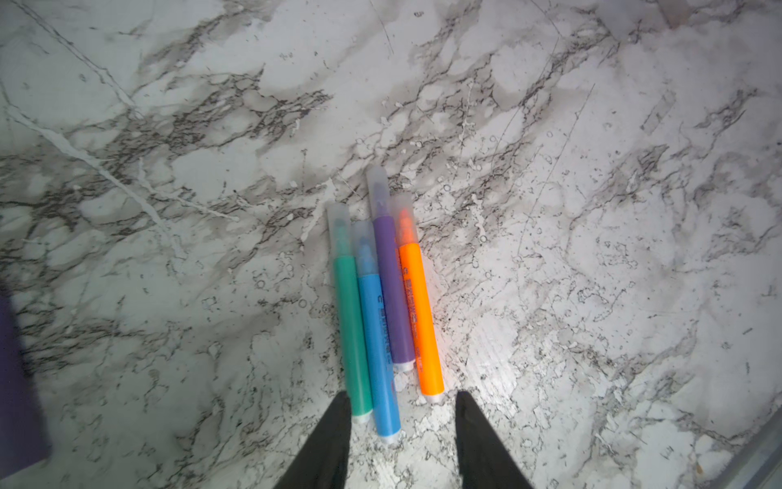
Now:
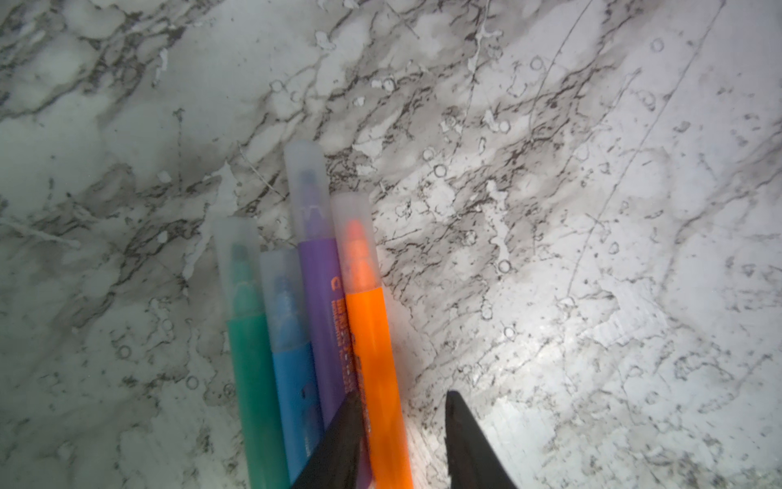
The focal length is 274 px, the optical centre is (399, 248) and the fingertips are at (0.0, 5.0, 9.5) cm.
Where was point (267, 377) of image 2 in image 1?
[356, 292]
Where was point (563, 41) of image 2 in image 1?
[505, 129]
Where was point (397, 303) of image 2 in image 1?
[426, 257]
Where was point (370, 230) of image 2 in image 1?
[412, 215]
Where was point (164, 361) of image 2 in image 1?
[285, 290]
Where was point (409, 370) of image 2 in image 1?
[433, 296]
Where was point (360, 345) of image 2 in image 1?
[410, 273]
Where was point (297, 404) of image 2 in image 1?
[376, 305]
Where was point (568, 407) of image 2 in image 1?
[523, 318]
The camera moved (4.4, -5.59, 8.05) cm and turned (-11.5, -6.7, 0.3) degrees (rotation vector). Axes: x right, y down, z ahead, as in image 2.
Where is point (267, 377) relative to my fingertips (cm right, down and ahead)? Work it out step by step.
Same point in image 1: (356, 292)
Lens distortion: small
Corrected for the turn = (356, 292) rotated by (11.5, 6.7, -0.3) degrees = (389, 237)
Disparity in y = 237 - 377 = -140 px
Pixels from centre = 237 - 248 = -11 px
Depth = (focal length · move down - pixels from centre · move ahead) / disparity = (274 · (-5.59) - (-11) · 8.05) / (-140) = (-1531.66 - (-88.55)) / (-140) = -1443.11 / (-140) = 10.3 cm
Right of the camera ≈ -5.0 cm
Down from the camera ≈ 4.5 cm
Offset = (right, down, depth) - fingertips = (-5.0, 4.5, 10.3) - (0.0, 5.0, 9.5) = (-5.0, -0.5, 0.8) cm
Between the fingers? no
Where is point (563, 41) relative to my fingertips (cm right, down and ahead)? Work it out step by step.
Same point in image 1: (505, 129)
Lens distortion: small
Corrected for the turn = (505, 129) rotated by (11.5, 6.7, -0.3) degrees = (559, 45)
Disparity in x = 559 - 563 = -4 px, too small to triangulate
Estimated depth ≈ 11.7 cm
Right of the camera ≈ 7.0 cm
Down from the camera ≈ -8.3 cm
Offset = (right, down, depth) - fingertips = (7.0, -8.3, 11.7) - (0.0, 5.0, 9.5) = (7.0, -13.3, 2.2) cm
Between the fingers? no
